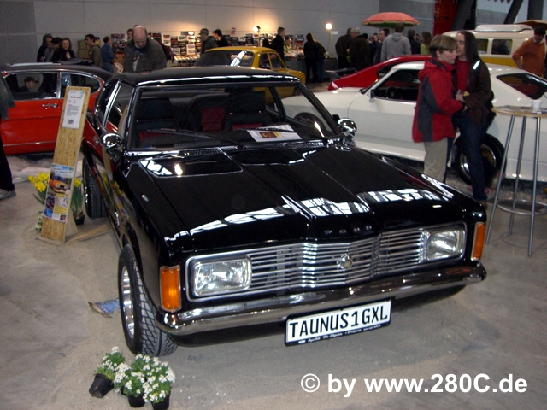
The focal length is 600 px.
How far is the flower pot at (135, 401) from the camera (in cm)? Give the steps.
Edge pixels: (128, 400), (144, 400)
Actual size: about 7.4 cm
Apparent size = 144 - 128 = 16 px
Depth = focal length * actual size / apparent size = 600 * 7.4 / 16 = 277.5 cm
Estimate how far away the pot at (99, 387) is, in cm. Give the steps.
Edge pixels: (106, 376), (96, 398)
Actual size: about 10.8 cm
Apparent size = sqrt((106 - 96)^2 + (398 - 376)^2) = 24 px
Depth = focal length * actual size / apparent size = 600 * 10.8 / 24 = 270.0 cm
